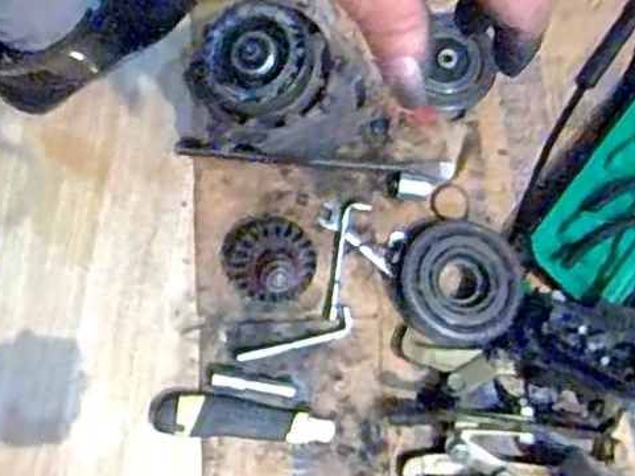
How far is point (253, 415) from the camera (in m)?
0.699
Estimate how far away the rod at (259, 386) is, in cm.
71.1
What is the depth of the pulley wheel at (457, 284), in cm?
72.1
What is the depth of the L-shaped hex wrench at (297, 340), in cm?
72.2
